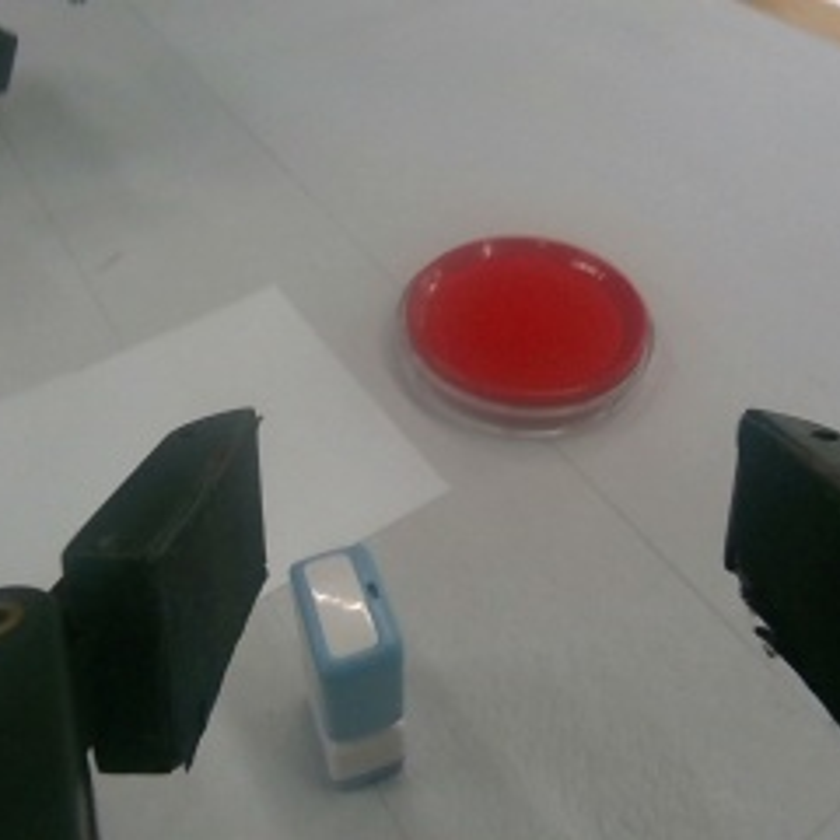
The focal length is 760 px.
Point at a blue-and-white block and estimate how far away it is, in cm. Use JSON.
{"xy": [351, 631], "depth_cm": 12.1}
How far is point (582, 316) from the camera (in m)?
0.240
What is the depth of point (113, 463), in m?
0.218
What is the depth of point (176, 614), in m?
0.070
